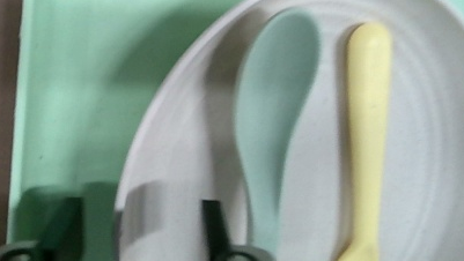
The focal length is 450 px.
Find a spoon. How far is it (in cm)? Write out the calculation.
Position in the image: (270, 126)
Endpoints: (248, 204), (291, 12)
Size in pixels = √((291 − 248)² + (204 − 12)²) = 197 px
Actual size ≈ 7.2 cm
Depth = focal length × actual size ÷ size in pixels = 450 × 7.2 ÷ 197 = 16.4 cm
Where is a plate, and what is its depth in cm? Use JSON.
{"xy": [443, 172], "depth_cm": 22.1}
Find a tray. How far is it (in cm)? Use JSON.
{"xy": [97, 20], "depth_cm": 15.6}
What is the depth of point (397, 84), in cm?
20.7
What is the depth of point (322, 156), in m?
0.20
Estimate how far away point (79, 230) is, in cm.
15.8
